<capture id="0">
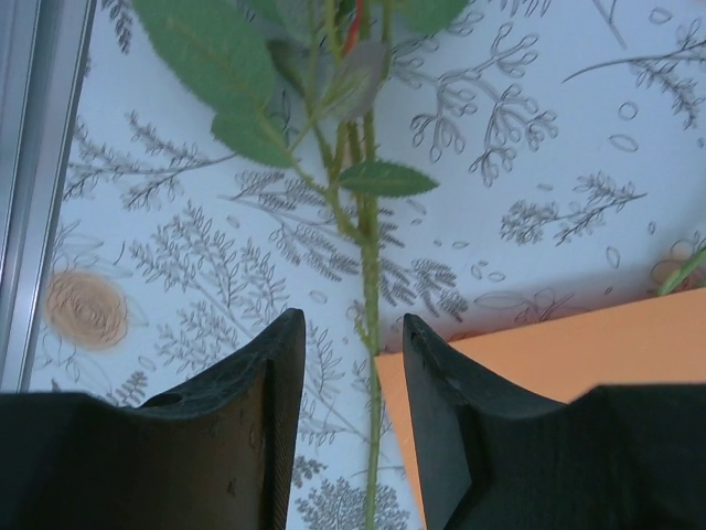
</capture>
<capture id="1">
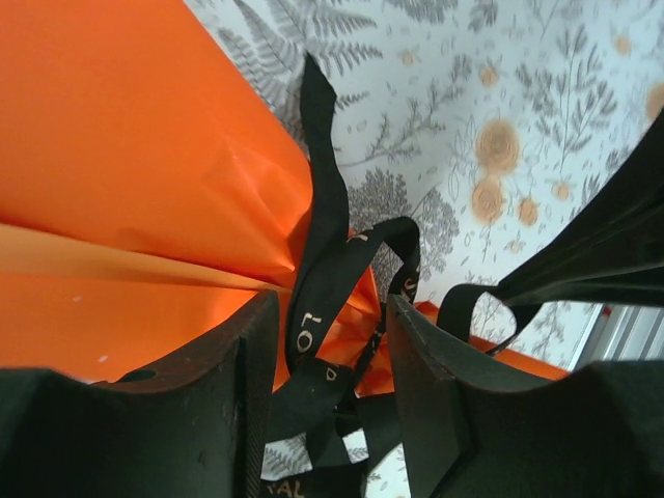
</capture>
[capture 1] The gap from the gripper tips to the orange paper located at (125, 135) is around 0.11 m.
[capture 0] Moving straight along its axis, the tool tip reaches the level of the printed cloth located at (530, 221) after 0.04 m.
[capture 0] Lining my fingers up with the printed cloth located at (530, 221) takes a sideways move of 0.07 m right.
